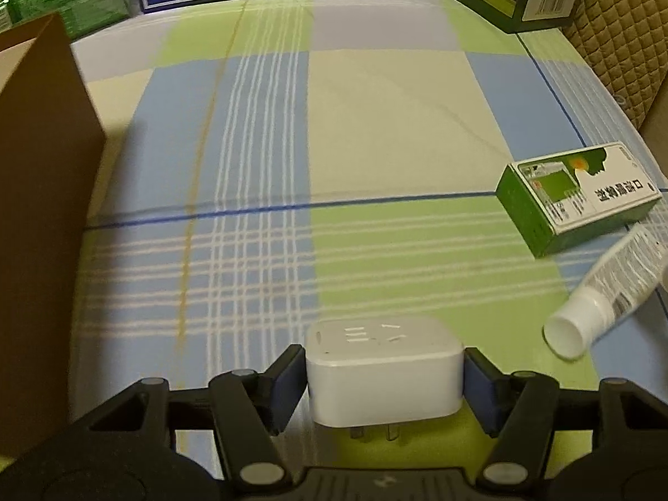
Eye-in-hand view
The vector from the white plug adapter at (384, 374) to the white tube at (607, 284) has a length of 16.0 centimeters.
The distance of the checked tablecloth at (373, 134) from the medicine box at (579, 198) is about 14.7 centimeters.
Comparing how far the white tube and the checked tablecloth are from the camera, the nearer is the white tube.
In the depth comparison of the white plug adapter and the medicine box, the closer one is the white plug adapter.
